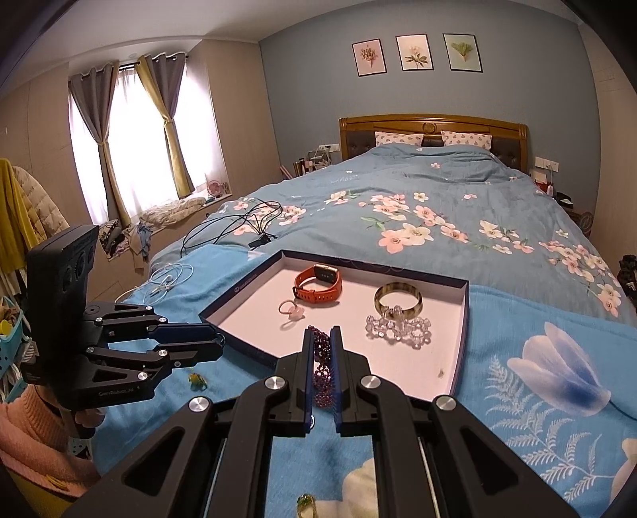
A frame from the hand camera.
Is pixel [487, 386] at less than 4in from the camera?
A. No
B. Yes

A

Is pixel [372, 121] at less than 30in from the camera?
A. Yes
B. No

B

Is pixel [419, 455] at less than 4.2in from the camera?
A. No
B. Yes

B

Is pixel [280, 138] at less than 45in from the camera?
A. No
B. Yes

A

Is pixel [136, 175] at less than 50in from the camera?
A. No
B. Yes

A

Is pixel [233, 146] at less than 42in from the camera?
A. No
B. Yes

A

